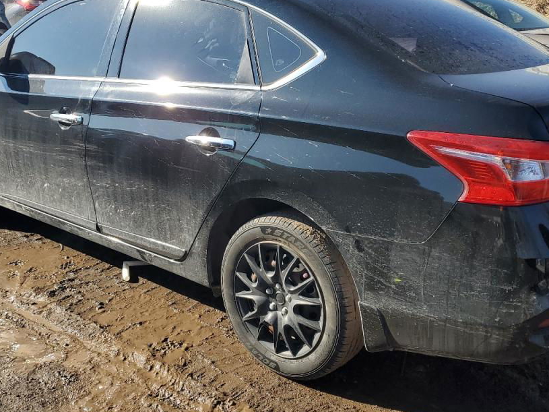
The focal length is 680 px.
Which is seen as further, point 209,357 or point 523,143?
point 209,357

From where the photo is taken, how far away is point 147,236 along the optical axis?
3525 mm

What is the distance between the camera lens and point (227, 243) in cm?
325

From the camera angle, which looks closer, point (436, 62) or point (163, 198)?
point (436, 62)

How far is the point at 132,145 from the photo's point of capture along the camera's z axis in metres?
3.43

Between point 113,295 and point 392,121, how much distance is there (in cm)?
210

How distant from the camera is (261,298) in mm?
3062

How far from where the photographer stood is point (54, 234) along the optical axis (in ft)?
16.0

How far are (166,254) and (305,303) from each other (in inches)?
35.2

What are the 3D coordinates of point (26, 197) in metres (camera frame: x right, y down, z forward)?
(-1.54, -0.06, 4.25)

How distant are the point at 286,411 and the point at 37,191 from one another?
2.17m

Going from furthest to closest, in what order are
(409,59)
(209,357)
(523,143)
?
(209,357), (409,59), (523,143)

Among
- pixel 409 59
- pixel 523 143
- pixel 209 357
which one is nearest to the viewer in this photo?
pixel 523 143

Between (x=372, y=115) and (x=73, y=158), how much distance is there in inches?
75.1

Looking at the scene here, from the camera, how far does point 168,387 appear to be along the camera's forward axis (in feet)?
9.86

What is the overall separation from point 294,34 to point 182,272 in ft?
4.25

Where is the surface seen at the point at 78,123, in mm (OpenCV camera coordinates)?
(-1063, -450, 3695)

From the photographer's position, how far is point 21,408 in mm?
2861

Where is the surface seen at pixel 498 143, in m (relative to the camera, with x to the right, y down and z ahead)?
(0.77, -0.21, 2.34)

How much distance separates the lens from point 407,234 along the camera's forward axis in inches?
98.4

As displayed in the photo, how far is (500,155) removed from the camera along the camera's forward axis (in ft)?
7.62

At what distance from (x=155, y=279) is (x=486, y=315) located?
226cm
